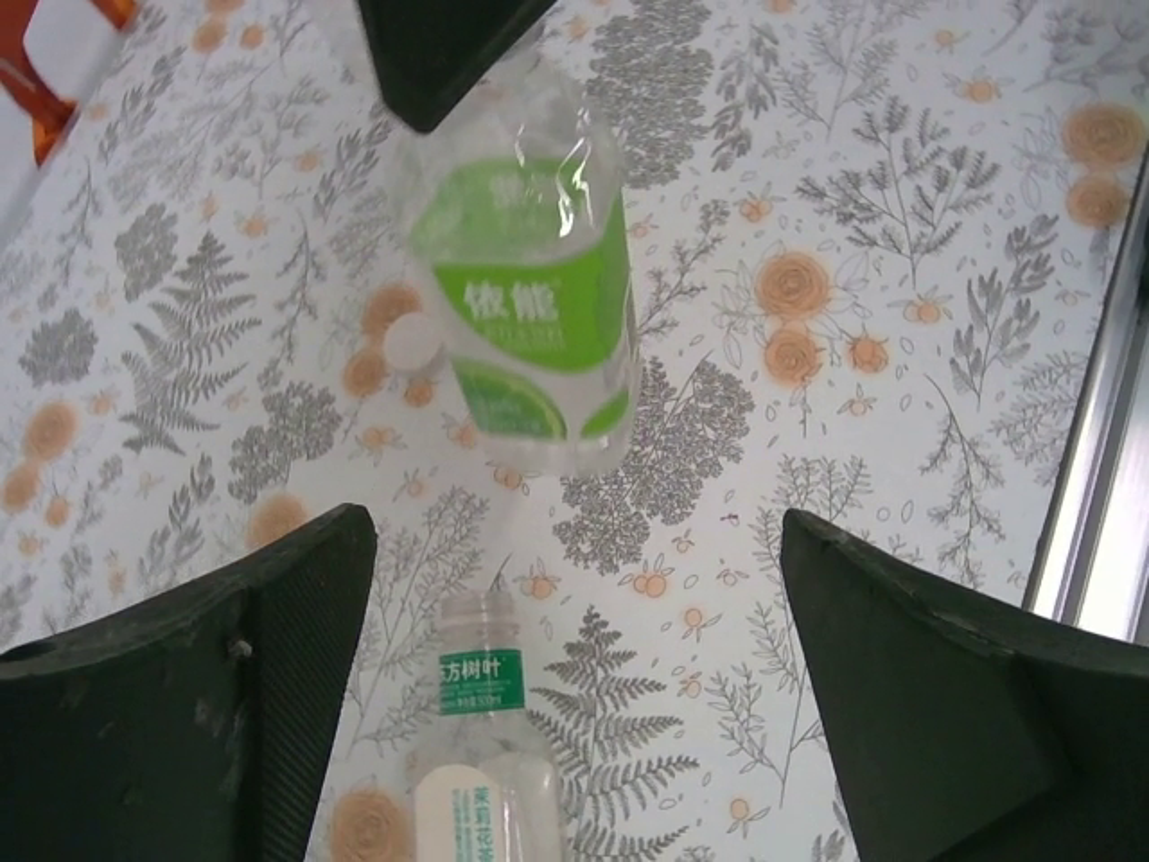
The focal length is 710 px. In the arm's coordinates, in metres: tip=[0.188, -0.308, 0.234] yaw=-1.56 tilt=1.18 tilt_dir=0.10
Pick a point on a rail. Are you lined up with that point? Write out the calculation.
Rail: at (1096, 449)
Spot straight below the gripper: (670, 595)
Gap right in the picture ≈ 0.206 m
Gap up in the picture ≈ 0.066 m
Picture right, in the arm's axes = (cos(yaw), sin(yaw)) = (cos(-1.56), sin(-1.56)) = (0.011, -1.000)
Picture up, in the arm's axes = (-sin(yaw), cos(yaw)) = (1.000, 0.011)
Move = gap right × picture right + gap up × picture up = 0.206 × (0.011, -1.000) + 0.066 × (1.000, 0.011) = (0.068, -0.205) m
Goal = tip + move = (0.188, -0.308) + (0.068, -0.205) = (0.256, -0.513) m
Distance to move = √(0.068² + (-0.205)²) = 0.216 m
Lined up (within 0.02 m)? 0.216 ≥ 0.02, so no
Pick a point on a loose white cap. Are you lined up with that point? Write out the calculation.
Loose white cap: at (413, 343)
Spot straight below the gripper: (670, 595)
Gap right in the picture ≈ -0.144 m
Gap up in the picture ≈ 0.146 m
Picture right, in the arm's axes = (cos(yaw), sin(yaw)) = (cos(-1.56), sin(-1.56)) = (0.011, -1.000)
Picture up, in the arm's axes = (-sin(yaw), cos(yaw)) = (1.000, 0.011)
Move = gap right × picture right + gap up × picture up = -0.144 × (0.011, -1.000) + 0.146 × (1.000, 0.011) = (0.144, 0.146) m
Goal = tip + move = (0.188, -0.308) + (0.144, 0.146) = (0.332, -0.162) m
Distance to move = √(0.144² + 0.146²) = 0.205 m
Lined up (within 0.02 m)? 0.205 ≥ 0.02, so no
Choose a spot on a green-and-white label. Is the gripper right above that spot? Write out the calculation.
Green-and-white label: at (521, 304)
Spot straight below the gripper: (670, 595)
Gap right in the picture ≈ -0.021 m
Gap up in the picture ≈ 0.066 m
Picture right, in the arm's axes = (cos(yaw), sin(yaw)) = (cos(-1.56), sin(-1.56)) = (0.011, -1.000)
Picture up, in the arm's axes = (-sin(yaw), cos(yaw)) = (1.000, 0.011)
Move = gap right × picture right + gap up × picture up = -0.021 × (0.011, -1.000) + 0.066 × (1.000, 0.011) = (0.066, 0.022) m
Goal = tip + move = (0.188, -0.308) + (0.066, 0.022) = (0.254, -0.286) m
Distance to move = √(0.066² + 0.022²) = 0.070 m
Lined up (within 0.02 m)? 0.070 ≥ 0.02, so no
